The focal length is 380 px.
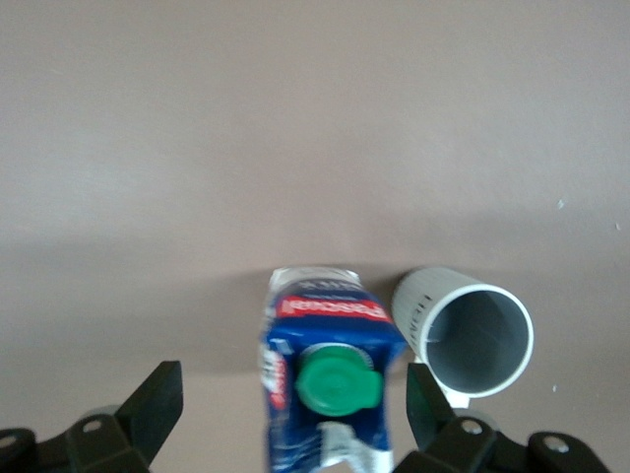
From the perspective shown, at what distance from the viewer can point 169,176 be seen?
0.34 meters

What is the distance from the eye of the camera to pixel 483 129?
34.7 centimetres

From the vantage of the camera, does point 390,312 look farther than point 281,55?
Yes

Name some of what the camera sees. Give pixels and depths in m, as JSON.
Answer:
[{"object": "carton", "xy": [325, 385], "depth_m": 0.163}, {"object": "cup", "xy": [476, 340], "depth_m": 0.319}]

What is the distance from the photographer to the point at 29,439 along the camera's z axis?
9.8 centimetres

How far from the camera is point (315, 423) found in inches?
6.64

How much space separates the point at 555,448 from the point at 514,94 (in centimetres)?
33.5

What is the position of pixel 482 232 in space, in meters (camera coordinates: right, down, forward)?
(0.155, -0.008, 0.357)

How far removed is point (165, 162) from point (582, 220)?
39.1cm

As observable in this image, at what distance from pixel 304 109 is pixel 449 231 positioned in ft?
0.57

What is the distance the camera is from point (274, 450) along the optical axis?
0.547 ft

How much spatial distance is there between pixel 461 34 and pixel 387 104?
9.1cm

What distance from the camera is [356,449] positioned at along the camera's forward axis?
0.16 meters

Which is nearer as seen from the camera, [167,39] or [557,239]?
[167,39]

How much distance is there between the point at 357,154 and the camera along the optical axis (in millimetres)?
344

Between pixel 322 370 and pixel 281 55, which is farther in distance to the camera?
pixel 281 55

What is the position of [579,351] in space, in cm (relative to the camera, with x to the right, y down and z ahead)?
(25.9, 10.9, 37.5)

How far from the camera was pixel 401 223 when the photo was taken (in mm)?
352
